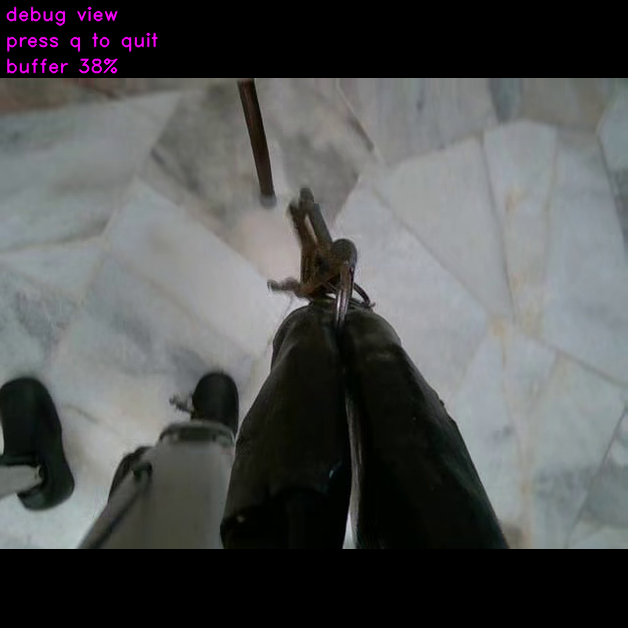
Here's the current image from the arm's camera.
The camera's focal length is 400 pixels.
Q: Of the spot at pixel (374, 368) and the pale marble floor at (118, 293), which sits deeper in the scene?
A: The pale marble floor at (118, 293) lies farther out.
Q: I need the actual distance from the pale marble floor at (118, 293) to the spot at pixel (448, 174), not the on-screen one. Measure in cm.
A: Roughly 60.5 centimetres in a straight line.
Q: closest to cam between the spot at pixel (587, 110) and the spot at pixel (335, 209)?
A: Going with the spot at pixel (335, 209).
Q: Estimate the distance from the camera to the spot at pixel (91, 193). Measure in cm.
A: 62.3 centimetres or so.
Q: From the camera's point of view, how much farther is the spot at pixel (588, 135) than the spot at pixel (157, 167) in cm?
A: By about 15.1 centimetres.
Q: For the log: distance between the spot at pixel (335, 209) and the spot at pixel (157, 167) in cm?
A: It comes to 30.0 centimetres.
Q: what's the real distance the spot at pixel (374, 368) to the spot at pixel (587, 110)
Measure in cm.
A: My estimate is 100.9 centimetres.
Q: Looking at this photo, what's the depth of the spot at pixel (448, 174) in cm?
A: I'd say 70.7 centimetres.
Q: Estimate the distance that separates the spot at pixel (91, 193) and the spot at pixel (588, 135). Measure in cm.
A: Just about 94.7 centimetres.
